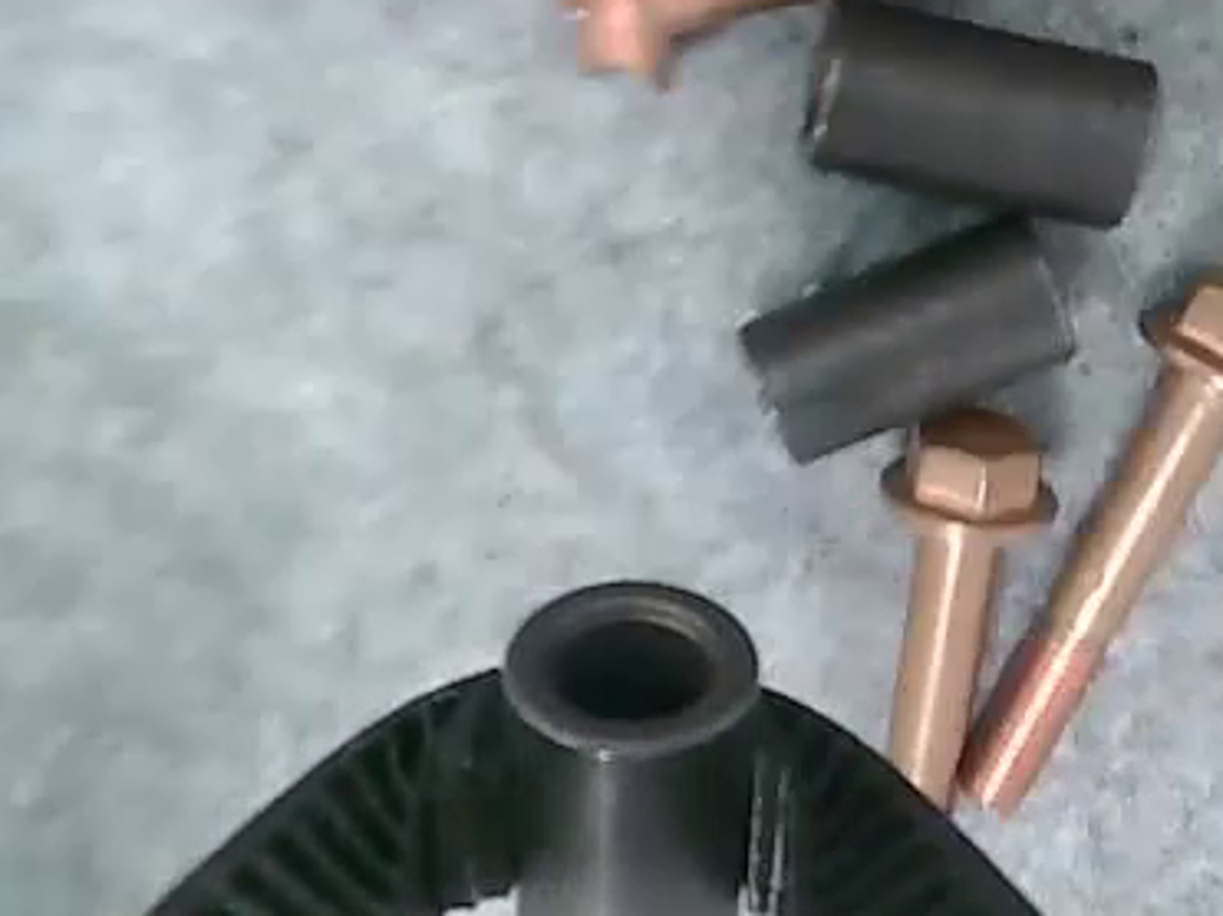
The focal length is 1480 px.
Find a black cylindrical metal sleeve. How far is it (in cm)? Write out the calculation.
Pixel: (934, 103)
Opposite edges: (815, 77), (1144, 149)
Span in the image = √((1144 - 815)² + (149 - 77)²) = 337 px
Real span ≈ 3.4 cm
Distance = focal length × real span / span in the image = 1480 × 3.4 / 337 = 14.9 cm
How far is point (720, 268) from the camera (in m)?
0.174
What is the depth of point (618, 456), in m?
0.184
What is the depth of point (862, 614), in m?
0.192
